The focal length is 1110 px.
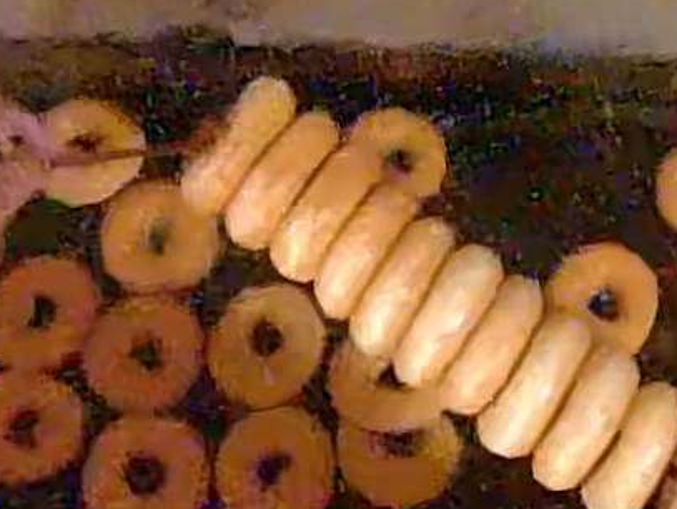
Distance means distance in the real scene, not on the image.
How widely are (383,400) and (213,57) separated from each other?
0.308 metres

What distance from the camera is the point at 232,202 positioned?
67.8cm

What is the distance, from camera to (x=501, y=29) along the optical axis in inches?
34.35

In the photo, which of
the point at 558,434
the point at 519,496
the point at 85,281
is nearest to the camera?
the point at 558,434

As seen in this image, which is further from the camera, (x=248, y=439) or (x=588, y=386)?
(x=248, y=439)

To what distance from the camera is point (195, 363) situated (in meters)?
0.914

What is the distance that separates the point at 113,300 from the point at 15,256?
8.2 centimetres

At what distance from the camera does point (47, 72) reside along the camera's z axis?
2.931 ft

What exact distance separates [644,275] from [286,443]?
30.5 centimetres

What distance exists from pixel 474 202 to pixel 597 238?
10.6 centimetres

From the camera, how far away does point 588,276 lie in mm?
847

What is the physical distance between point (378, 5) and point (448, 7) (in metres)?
0.056

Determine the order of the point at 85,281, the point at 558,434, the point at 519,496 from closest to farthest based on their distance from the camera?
the point at 558,434, the point at 519,496, the point at 85,281

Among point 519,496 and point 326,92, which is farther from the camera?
point 326,92

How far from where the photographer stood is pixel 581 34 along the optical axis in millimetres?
854

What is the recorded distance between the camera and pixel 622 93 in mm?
863

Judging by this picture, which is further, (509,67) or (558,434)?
(509,67)

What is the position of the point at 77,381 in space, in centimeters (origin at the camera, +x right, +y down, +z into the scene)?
(-20.5, 10.1, 90.4)

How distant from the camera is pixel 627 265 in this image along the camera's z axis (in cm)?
85.6

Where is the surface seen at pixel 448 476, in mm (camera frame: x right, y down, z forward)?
(83, 167, 836)

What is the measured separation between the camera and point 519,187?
903 millimetres

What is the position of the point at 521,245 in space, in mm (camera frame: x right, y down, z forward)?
(151, -7, 910)

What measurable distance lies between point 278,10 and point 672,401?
451mm
